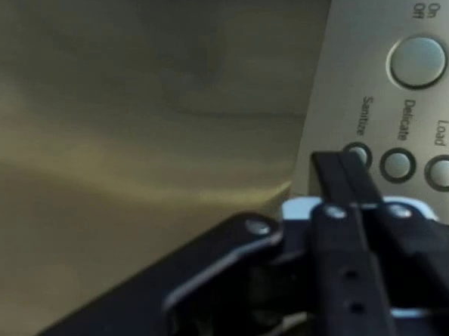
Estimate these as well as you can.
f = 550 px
### nearer the camera? the power button at column 418, row 61 or the dish washing machine at column 91, row 69
power button

### Could you tell me whether the power button at column 418, row 61 would fit into a gap 0.01 m wide? True or false?
False

